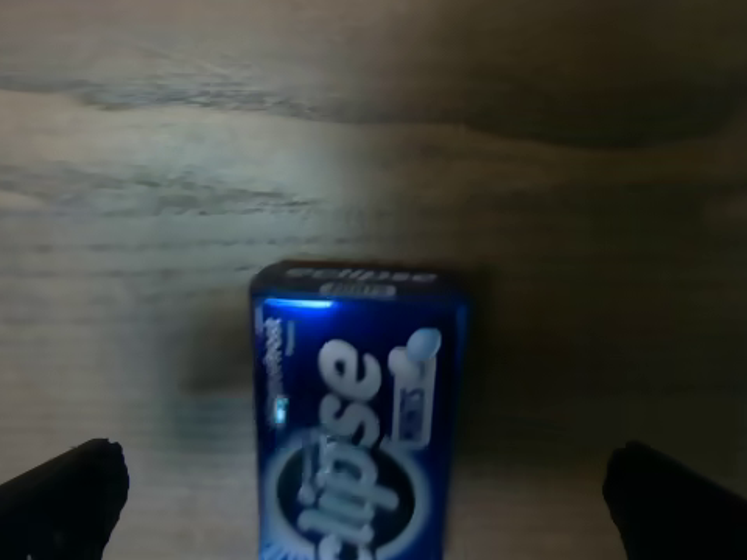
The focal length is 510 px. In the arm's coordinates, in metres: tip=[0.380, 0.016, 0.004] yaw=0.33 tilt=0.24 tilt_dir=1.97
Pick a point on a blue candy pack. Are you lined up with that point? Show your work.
Blue candy pack: pixel (357, 395)
Spot straight below the gripper: (375, 441)
Error right in the image ≈ -0.004 m
Error up in the image ≈ 0.011 m
Image right, in the arm's axes = (cos(yaw), sin(yaw)) = (cos(0.33), sin(0.33)) = (0.946, 0.324)
Image up, in the arm's axes = (-sin(yaw), cos(yaw)) = (-0.324, 0.946)
Move = error right × image right + error up × image up = -0.004 × (0.946, 0.324) + 0.011 × (-0.324, 0.946) = (-0.007, 0.009) m
Target = tip + move = (0.380, 0.016) + (-0.007, 0.009) = (0.373, 0.025) m
Distance to move = √((-0.007)² + 0.009²) = 0.011 m
Lined up (within 0.02 m)? 0.011 < 0.02, so yes
